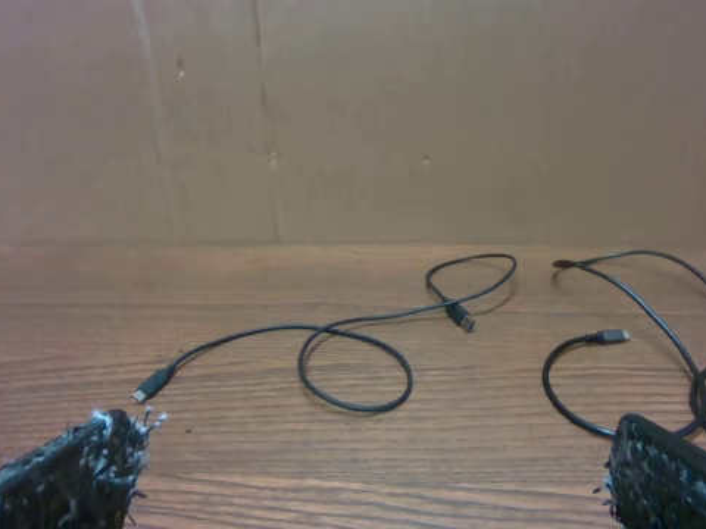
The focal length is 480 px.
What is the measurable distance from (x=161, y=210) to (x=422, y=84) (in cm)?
38.2

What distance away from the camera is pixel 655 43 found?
499 mm

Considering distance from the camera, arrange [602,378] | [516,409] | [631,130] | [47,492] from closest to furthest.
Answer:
[47,492] < [516,409] < [602,378] < [631,130]

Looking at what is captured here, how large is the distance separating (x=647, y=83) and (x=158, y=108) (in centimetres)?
58.1

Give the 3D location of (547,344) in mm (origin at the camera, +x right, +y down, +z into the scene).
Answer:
(175, 72, 417)

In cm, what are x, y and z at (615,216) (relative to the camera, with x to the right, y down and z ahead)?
(33.5, -6.1, 58.7)

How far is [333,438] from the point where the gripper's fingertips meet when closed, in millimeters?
258

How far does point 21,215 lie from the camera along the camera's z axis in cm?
68.8

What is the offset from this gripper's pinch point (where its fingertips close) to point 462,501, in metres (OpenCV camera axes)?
(0.061, 0.109, 0.189)

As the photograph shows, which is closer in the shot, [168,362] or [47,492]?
[47,492]

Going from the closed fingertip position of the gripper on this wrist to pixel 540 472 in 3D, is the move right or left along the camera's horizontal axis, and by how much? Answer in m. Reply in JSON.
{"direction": "right", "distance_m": 0.115}

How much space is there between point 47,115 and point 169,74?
176mm

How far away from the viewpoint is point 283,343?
0.44 meters

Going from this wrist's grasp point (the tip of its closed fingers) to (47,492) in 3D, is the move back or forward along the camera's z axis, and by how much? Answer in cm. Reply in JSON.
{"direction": "back", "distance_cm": 2.4}

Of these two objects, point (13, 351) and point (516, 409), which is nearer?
point (516, 409)

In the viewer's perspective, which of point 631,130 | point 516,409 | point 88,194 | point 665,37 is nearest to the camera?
point 516,409

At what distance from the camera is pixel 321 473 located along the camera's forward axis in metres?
0.31

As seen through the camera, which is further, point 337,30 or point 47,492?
point 337,30

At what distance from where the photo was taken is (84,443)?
0.08 metres

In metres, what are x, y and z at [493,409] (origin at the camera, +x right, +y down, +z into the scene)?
(0.105, 0.108, 0.351)

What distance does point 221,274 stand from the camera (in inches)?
22.92

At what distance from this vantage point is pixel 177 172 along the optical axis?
634 mm

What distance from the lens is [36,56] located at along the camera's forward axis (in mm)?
594

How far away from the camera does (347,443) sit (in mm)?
331

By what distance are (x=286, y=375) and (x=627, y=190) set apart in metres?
0.47

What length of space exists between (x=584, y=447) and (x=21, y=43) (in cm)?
73.0

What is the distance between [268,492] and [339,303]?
22.9 centimetres
